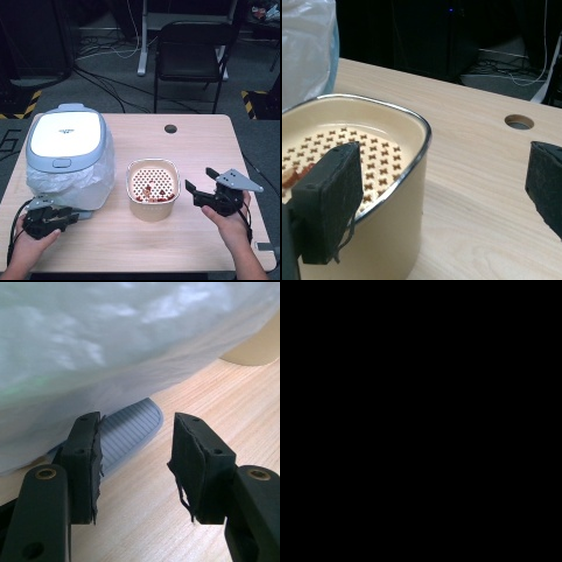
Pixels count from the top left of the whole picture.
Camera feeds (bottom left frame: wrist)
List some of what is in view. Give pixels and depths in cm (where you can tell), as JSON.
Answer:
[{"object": "plastic liner", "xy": [46, 358]}, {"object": "grey pedal", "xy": [126, 429], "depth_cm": 17.0}]

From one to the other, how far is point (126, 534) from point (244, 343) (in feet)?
0.65

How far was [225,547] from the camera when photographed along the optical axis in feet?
0.50

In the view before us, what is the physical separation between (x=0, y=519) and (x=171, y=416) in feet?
0.50

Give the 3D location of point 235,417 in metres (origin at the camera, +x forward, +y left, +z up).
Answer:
(0.218, -0.078, 0.003)

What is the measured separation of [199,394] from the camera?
0.22m

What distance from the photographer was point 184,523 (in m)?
0.15

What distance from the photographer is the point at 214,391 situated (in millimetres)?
229

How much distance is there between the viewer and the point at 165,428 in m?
0.19

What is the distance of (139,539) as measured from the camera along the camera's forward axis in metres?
0.14

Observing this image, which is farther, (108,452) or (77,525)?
(108,452)

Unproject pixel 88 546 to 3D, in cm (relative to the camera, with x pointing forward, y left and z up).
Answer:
(12.7, 2.7, -6.4)

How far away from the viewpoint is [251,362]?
264mm

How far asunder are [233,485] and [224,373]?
194 millimetres

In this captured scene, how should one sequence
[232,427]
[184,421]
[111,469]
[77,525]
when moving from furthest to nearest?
1. [232,427]
2. [111,469]
3. [77,525]
4. [184,421]

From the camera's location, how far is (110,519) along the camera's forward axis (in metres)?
0.14

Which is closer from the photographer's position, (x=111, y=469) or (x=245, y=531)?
(x=245, y=531)
